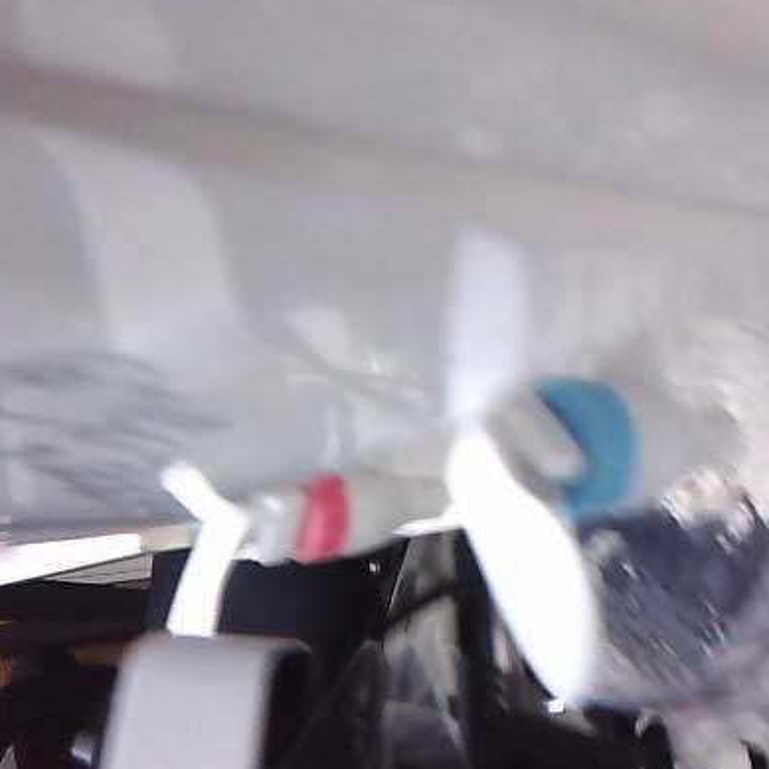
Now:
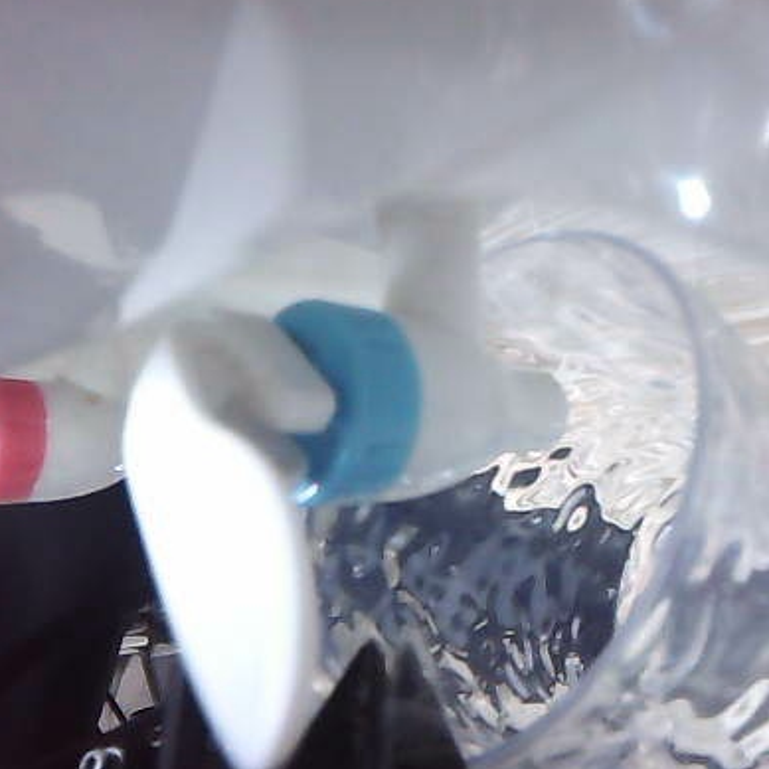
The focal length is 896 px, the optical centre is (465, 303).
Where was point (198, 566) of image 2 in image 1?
[518, 548]
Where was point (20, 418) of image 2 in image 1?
[331, 494]
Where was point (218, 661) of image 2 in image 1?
[541, 601]
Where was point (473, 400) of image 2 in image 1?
[663, 432]
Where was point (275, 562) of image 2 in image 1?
[565, 539]
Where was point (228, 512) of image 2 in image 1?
[531, 514]
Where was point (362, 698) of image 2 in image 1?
on the gripper
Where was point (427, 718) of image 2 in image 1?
on the gripper
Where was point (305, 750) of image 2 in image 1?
on the gripper
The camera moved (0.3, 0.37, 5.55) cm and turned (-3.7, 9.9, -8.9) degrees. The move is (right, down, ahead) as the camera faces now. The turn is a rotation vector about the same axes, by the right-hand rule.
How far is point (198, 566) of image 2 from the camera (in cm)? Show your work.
Match in image 1: (518, 548)
Lens distortion: small
Without the rotation = (518, 548) rotated by (3.7, -9.9, 8.9) degrees = (330, 482)
Disparity in x = 330 − 198 = 132 px
Pixels from centre = 330 − 465 = -135 px
Depth = (focal length × move right − pixels from centre × move ahead) ÷ disparity = (896 × 0.3 − (-135) × 5.55) ÷ 132 = (268.8 − (-749.25)) ÷ 132 = 1018.05 ÷ 132 = 7.7 cm
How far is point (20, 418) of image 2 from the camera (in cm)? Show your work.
Match in image 1: (331, 494)
Lens distortion: small
Without the rotation = (331, 494) rotated by (3.7, -9.9, 8.9) degrees = (145, 406)
Disparity in x = 145 − 20 = 125 px
Pixels from centre = 145 − 465 = -320 px
Depth = (focal length × move right − pixels from centre × move ahead) ÷ disparity = (896 × 0.3 − (-320) × 5.55) ÷ 125 = (268.8 − (-1776)) ÷ 125 = 2044.8 ÷ 125 = 16.4 cm
